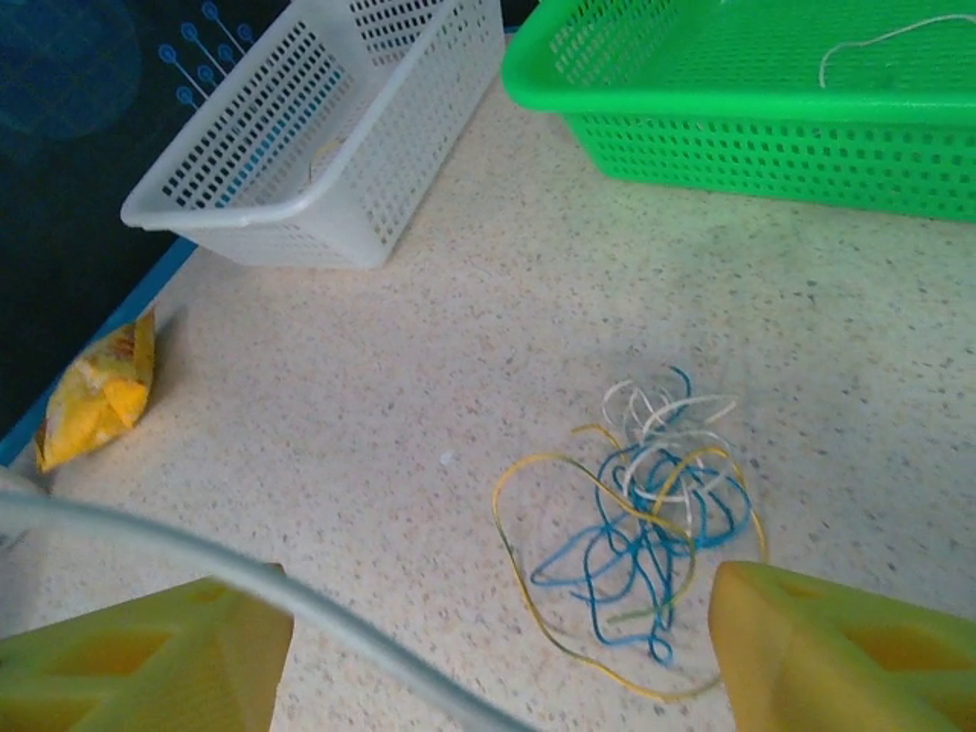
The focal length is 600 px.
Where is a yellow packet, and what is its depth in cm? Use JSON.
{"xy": [99, 397], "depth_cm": 48.6}
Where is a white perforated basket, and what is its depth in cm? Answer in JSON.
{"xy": [307, 163], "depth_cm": 62.1}
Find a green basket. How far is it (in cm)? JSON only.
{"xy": [679, 92], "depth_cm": 27.8}
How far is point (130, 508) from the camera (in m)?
0.455
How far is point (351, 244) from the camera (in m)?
0.438
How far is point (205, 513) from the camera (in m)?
0.414
